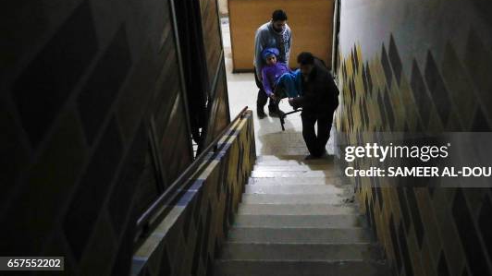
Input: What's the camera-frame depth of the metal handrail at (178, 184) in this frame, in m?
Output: about 5.134 m
